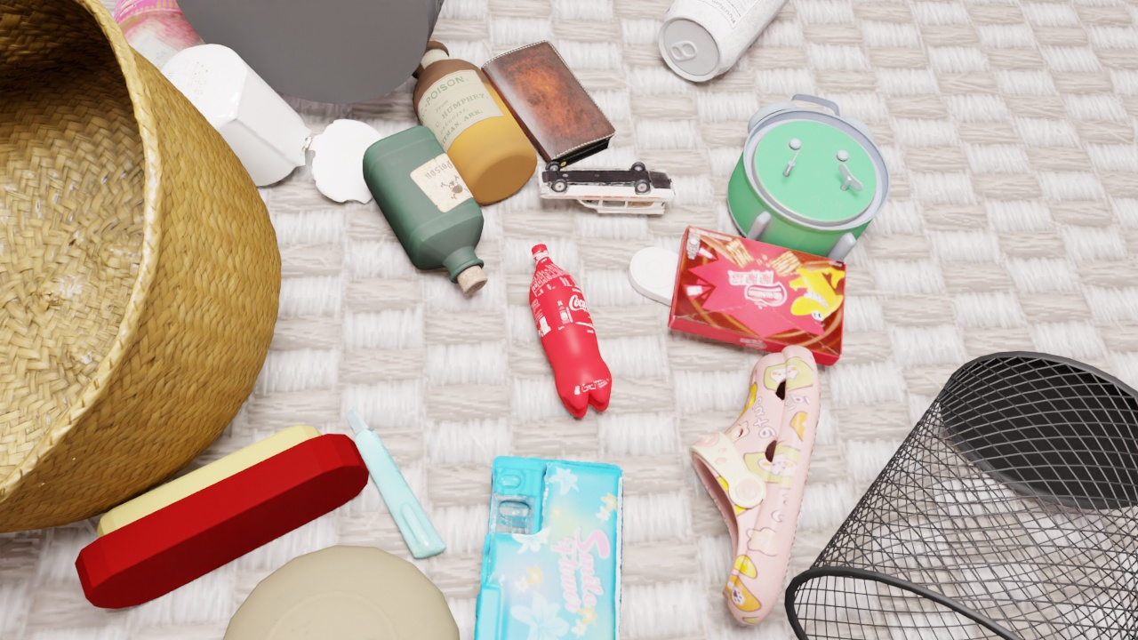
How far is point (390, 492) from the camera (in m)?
0.56
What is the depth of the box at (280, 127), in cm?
63.7
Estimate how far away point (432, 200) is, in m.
0.60
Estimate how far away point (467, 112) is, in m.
0.65
